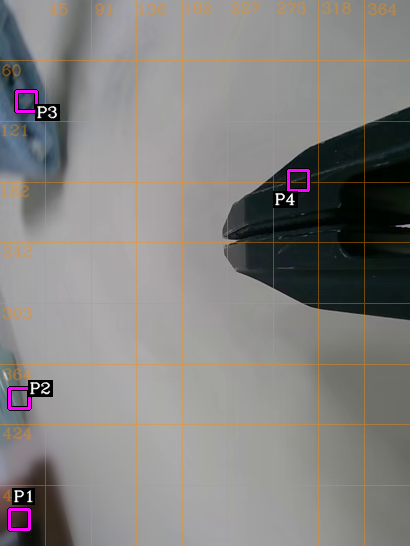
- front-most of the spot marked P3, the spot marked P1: spot marked P3
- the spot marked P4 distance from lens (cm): 6.4
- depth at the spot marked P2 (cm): 47.1
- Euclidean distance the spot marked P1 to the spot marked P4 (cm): 44.9
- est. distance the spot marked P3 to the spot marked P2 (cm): 38.8
